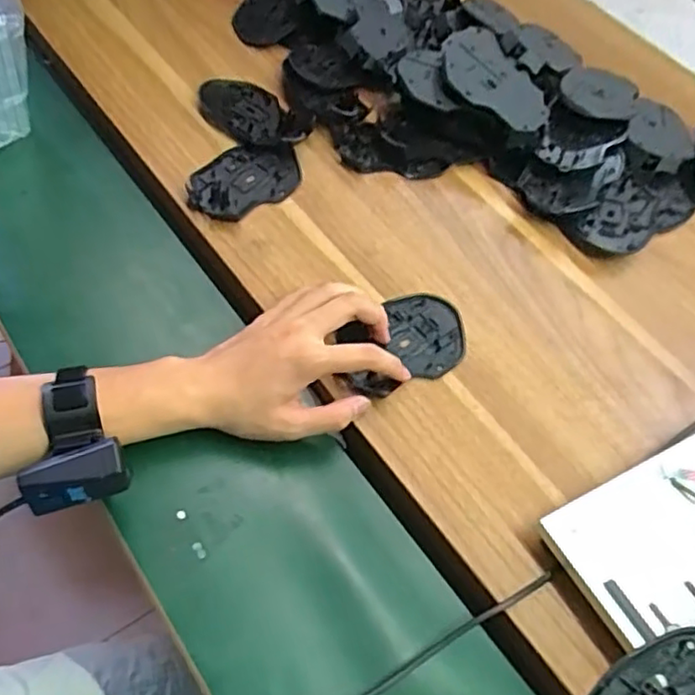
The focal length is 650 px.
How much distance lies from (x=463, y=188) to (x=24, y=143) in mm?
418

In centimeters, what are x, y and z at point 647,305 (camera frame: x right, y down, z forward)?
(25.1, -3.3, 62.0)

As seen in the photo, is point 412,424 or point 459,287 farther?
point 459,287

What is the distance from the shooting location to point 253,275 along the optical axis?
537mm

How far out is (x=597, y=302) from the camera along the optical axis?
23.95 inches

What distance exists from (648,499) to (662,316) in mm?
206

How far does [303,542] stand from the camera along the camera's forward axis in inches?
17.69

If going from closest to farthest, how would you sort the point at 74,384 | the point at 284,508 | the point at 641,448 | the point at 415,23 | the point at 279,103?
the point at 74,384
the point at 284,508
the point at 641,448
the point at 279,103
the point at 415,23

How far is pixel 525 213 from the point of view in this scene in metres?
0.649

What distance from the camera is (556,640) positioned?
16.89 inches

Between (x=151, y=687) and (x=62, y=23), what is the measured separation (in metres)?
0.665

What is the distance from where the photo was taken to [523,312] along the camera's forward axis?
577mm

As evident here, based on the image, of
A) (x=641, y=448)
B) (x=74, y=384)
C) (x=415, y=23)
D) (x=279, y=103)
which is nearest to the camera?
(x=74, y=384)

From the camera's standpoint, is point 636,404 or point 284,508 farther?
point 636,404

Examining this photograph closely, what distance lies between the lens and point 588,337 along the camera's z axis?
0.582 metres

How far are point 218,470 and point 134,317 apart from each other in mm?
160

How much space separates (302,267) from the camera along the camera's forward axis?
55.4cm

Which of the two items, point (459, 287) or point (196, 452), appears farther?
point (459, 287)

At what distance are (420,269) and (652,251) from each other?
0.222 metres

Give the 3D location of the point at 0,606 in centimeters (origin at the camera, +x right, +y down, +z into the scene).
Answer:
(-60.1, 45.0, 101.7)

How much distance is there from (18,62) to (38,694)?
1.764 ft

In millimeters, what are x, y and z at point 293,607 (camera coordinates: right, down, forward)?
(-38, 176, 428)

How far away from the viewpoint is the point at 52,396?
40.5 cm
